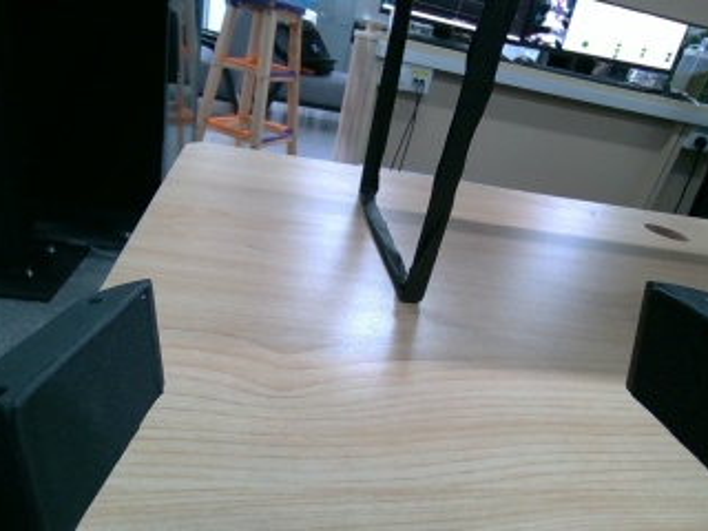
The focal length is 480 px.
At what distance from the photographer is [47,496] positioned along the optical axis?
0.058m

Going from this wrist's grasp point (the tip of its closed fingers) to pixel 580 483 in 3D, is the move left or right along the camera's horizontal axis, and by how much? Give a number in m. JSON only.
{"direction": "right", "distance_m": 0.078}

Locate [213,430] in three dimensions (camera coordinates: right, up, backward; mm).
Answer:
(-50, -59, -170)

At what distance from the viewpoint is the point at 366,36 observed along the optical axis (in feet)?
5.610

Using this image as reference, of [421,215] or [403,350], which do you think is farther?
[421,215]

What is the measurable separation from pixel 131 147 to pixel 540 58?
5.331ft

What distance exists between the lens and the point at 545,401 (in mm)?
224

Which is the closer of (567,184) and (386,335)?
(386,335)

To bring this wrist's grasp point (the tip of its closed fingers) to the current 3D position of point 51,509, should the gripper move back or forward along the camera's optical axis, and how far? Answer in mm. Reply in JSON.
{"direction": "back", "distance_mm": 55}

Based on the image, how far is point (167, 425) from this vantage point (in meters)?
0.167

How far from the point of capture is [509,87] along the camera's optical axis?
1606 millimetres

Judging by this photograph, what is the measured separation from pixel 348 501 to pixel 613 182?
77.84 inches

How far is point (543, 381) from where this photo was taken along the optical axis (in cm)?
23.8

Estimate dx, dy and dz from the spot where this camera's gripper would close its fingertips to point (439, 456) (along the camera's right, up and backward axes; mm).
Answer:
(24, -64, -67)

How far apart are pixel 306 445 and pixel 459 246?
241mm

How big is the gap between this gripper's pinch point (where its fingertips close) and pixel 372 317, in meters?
0.147

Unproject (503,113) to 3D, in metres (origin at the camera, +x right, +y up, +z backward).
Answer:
(0.510, 0.518, -1.646)

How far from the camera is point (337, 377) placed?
0.689ft

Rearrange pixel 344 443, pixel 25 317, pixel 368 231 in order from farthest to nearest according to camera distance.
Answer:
pixel 25 317, pixel 368 231, pixel 344 443

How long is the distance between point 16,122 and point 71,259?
1.249 feet

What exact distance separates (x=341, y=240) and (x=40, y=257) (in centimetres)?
126.1

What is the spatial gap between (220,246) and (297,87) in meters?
1.832

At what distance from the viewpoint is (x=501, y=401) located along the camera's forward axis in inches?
8.56

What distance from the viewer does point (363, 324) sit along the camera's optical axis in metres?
0.251

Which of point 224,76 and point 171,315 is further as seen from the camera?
point 224,76

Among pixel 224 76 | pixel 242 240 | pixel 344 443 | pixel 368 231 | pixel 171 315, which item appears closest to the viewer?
pixel 344 443

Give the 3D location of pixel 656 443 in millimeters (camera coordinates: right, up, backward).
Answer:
(133, -79, -212)
